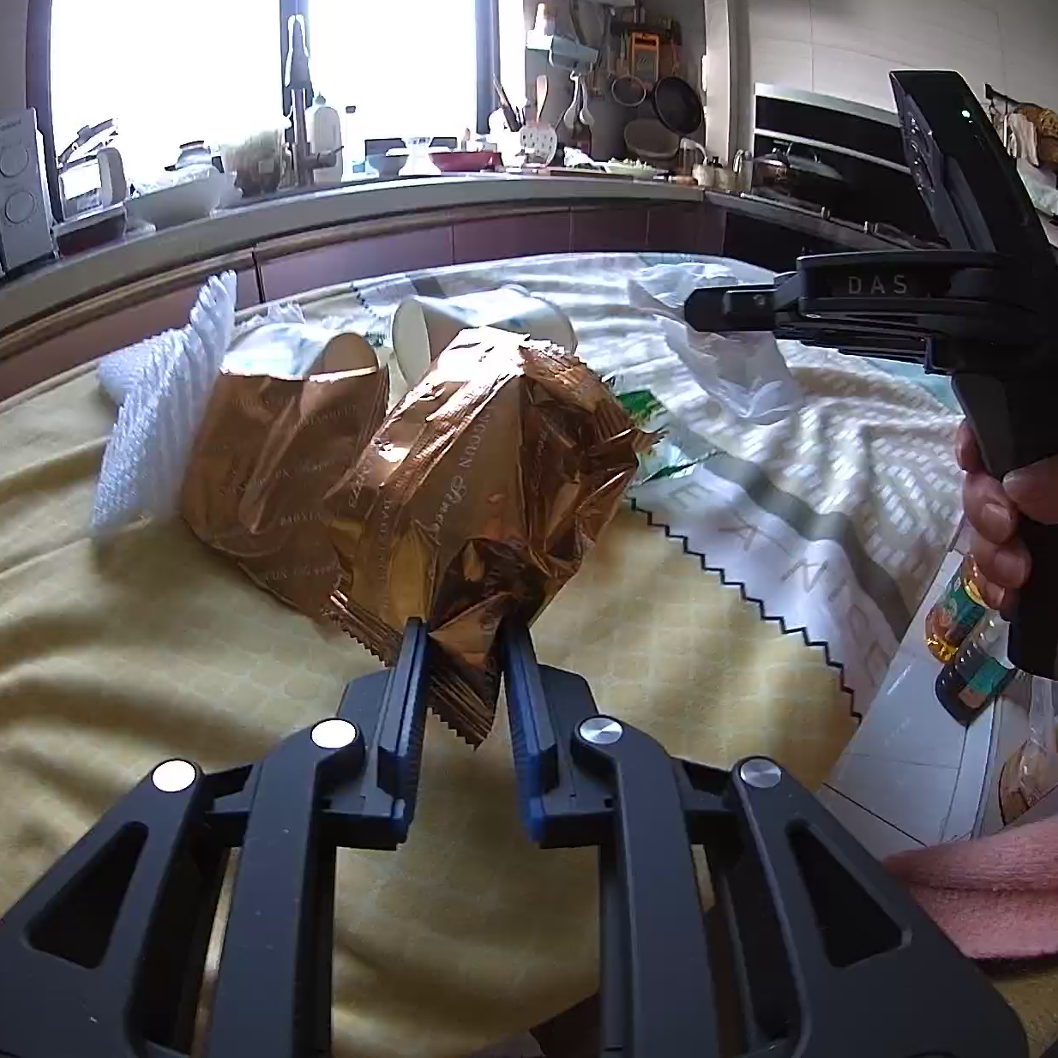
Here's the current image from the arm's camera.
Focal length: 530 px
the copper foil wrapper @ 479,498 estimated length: 8.9 cm
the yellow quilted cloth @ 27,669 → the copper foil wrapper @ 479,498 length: 16.3 cm
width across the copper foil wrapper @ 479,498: 5.9 cm
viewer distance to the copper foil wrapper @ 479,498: 11.5 cm
